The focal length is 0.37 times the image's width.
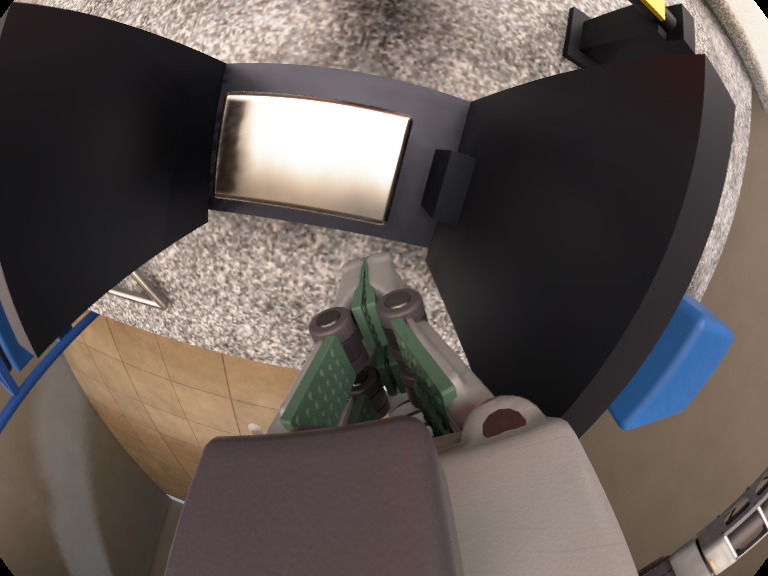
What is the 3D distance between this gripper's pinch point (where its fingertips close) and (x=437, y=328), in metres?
0.154

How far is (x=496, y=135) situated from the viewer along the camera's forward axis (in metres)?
0.115

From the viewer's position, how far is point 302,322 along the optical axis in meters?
0.267

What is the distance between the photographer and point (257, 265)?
0.773 feet

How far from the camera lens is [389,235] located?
0.198 meters

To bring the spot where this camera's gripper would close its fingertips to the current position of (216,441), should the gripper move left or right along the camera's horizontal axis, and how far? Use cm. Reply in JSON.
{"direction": "left", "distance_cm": 2.1}

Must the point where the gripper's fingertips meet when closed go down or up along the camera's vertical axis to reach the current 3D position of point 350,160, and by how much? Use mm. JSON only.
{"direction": "up", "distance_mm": 75}

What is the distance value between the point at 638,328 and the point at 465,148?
5.80 inches

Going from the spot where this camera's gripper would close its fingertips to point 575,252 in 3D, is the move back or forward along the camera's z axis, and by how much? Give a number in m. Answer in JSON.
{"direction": "back", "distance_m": 0.073}

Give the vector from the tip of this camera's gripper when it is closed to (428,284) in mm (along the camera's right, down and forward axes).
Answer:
(42, -16, 117)

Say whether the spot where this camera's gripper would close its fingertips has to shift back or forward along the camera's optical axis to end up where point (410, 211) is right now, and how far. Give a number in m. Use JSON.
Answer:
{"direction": "forward", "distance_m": 0.055}

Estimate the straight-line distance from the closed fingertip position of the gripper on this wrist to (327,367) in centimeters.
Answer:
5.9

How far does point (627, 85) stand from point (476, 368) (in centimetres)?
10.9

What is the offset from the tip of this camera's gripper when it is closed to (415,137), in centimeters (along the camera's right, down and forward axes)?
(2.2, -11.1, 3.0)

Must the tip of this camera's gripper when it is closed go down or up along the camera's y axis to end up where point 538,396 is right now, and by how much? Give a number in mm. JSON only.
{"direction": "down", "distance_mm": 17}

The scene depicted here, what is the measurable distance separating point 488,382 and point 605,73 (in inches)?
4.31

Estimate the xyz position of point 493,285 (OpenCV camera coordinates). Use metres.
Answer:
(0.043, -0.001, 0.105)

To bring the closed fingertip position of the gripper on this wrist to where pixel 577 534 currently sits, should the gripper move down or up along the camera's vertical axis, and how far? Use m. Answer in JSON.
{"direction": "down", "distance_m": 0.021}

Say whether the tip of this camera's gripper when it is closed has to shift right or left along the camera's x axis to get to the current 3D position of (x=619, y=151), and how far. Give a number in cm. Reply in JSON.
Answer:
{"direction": "right", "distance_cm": 5.9}

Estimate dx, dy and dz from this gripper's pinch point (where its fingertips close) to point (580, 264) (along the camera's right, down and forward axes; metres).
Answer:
(0.052, -0.019, -0.075)
